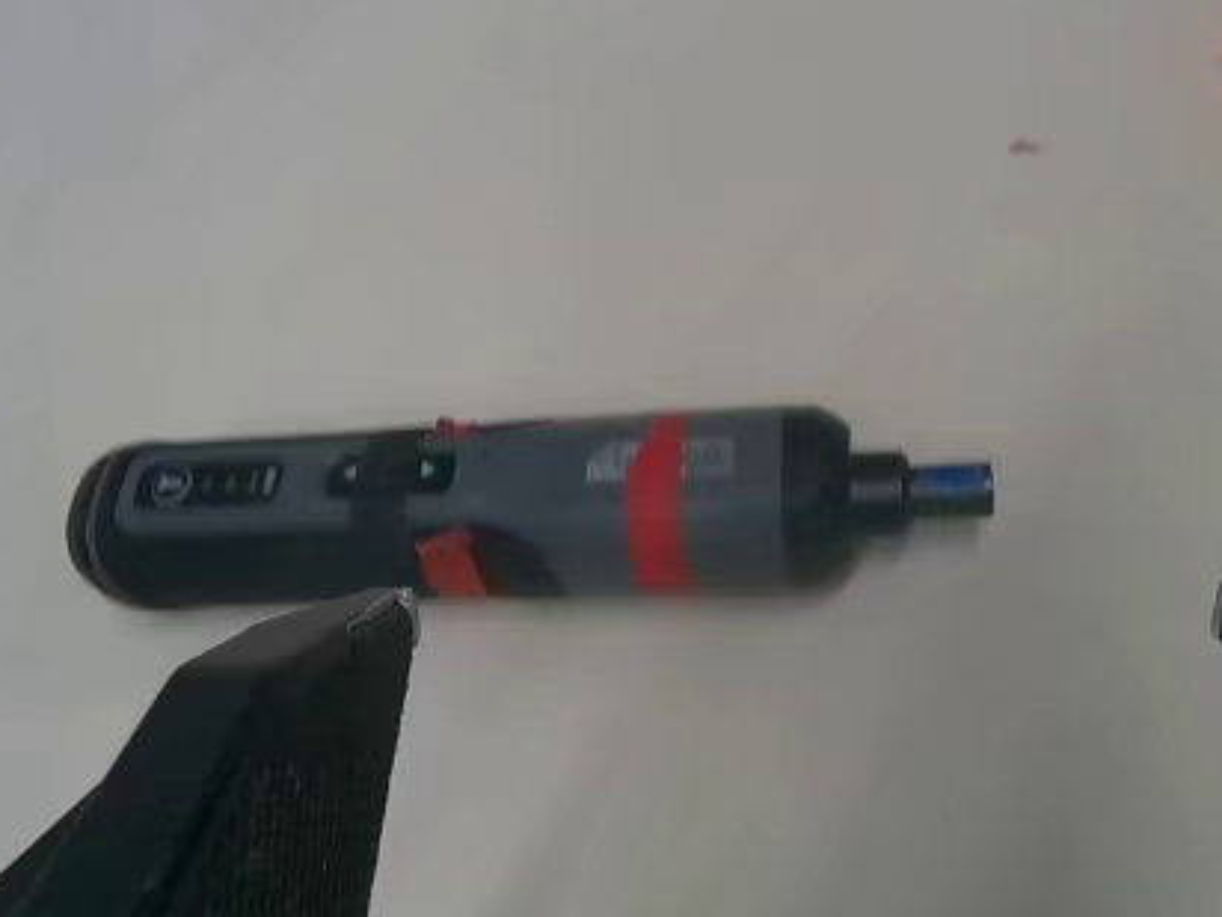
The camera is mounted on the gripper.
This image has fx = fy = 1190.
Prompt: What's the distance from my viewpoint to the rigid electric screwdriver at (719, 500) (m)?
Response: 0.196m.

Prompt: width of the rigid electric screwdriver at (719, 500) (m)?
Response: 0.031m.

Prompt: The rigid electric screwdriver at (719, 500), length end to end (m)?
Response: 0.175m.

